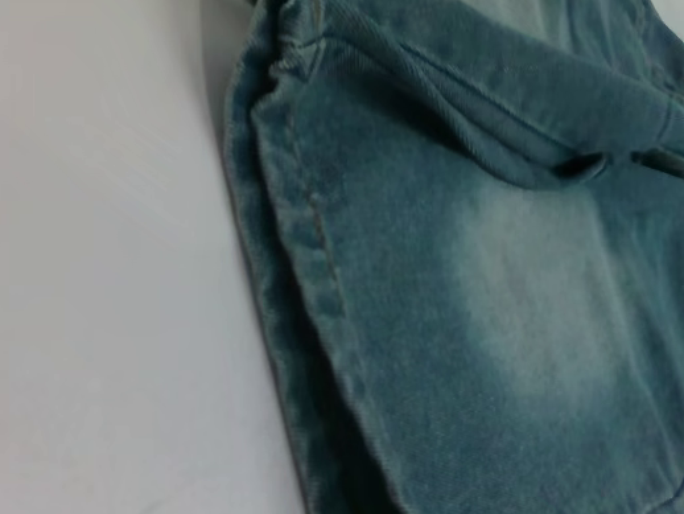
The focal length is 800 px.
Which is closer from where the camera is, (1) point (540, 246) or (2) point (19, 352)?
(2) point (19, 352)

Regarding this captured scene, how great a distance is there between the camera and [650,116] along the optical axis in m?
0.347

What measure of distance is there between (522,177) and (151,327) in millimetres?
184

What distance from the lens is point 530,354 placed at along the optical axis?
27.6cm

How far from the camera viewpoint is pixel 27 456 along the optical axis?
0.434 ft

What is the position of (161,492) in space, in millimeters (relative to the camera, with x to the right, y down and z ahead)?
(-34, 44, 151)

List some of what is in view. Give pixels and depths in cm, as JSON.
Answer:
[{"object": "shorts", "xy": [520, 279], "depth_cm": 28.7}]

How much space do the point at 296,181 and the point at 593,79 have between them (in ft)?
0.527

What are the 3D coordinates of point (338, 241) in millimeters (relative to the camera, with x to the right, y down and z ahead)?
(-1, -4, 207)

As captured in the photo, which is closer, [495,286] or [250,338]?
[250,338]

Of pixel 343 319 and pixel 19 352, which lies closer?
pixel 19 352

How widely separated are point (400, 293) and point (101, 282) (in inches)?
3.71

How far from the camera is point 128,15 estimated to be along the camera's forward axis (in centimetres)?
17.8

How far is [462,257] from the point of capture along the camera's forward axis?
258 millimetres

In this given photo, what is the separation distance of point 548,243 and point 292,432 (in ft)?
0.552

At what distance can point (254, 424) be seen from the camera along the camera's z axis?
17.3 centimetres

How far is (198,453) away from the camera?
0.160 metres

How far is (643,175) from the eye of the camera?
402 millimetres
